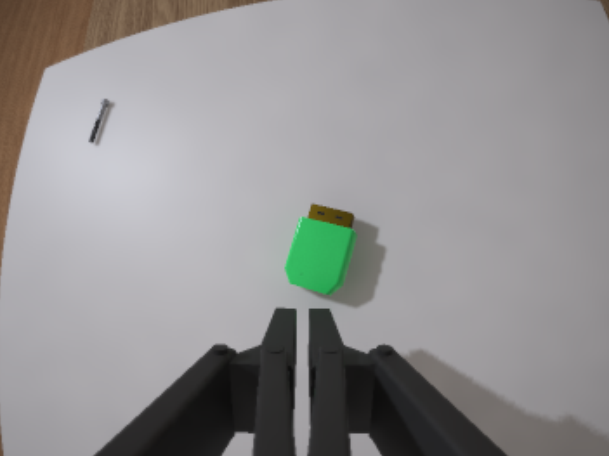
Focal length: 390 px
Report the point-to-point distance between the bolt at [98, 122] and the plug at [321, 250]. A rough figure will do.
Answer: 185 mm
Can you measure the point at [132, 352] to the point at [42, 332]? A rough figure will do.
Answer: 87 mm
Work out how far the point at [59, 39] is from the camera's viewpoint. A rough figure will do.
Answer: 1239 mm
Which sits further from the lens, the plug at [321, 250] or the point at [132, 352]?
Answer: The point at [132, 352]
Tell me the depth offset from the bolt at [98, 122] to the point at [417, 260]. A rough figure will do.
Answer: -64 mm
